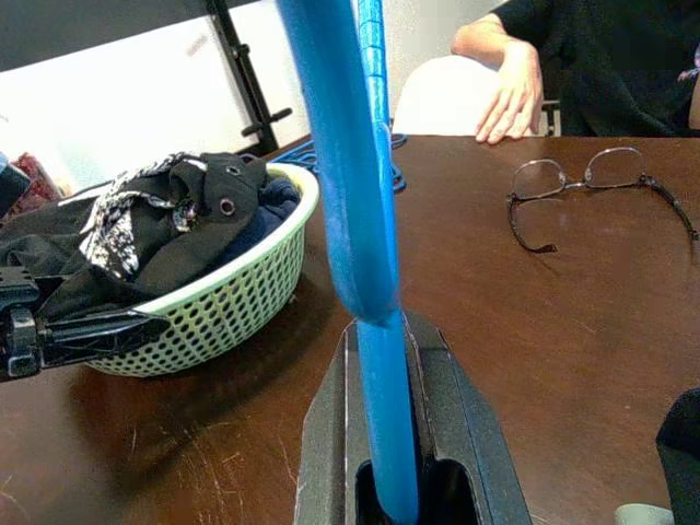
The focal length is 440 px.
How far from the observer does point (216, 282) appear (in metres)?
0.274

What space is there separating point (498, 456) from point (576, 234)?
31.7 centimetres

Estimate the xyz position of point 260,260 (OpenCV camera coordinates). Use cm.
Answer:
(-5.8, 0.2, 29.5)

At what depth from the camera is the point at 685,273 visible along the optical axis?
27.4 cm

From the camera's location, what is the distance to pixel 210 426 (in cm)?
27.2

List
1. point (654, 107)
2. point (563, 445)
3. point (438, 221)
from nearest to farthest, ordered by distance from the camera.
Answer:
point (563, 445) < point (438, 221) < point (654, 107)

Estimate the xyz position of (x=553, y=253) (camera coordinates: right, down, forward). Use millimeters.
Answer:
(153, -4, 329)

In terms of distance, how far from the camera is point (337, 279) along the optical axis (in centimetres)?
5.5

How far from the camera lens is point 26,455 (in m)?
0.301

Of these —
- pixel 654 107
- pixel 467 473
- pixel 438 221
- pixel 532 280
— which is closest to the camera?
pixel 467 473

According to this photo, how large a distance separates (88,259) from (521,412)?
30.1 centimetres

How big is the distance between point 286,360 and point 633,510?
0.660ft

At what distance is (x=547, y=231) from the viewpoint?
355 mm

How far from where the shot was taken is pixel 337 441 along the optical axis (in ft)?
0.227

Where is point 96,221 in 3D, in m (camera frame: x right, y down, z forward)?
(-0.189, -0.028, 0.334)

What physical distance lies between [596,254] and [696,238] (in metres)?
0.062

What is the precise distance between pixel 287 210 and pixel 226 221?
54 millimetres

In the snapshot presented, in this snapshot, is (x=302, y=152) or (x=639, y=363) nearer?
(x=639, y=363)

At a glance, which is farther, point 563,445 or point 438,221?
point 438,221

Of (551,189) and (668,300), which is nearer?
(668,300)

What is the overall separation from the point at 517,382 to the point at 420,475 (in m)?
0.198

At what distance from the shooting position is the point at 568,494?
19.0 cm

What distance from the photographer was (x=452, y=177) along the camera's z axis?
514 mm
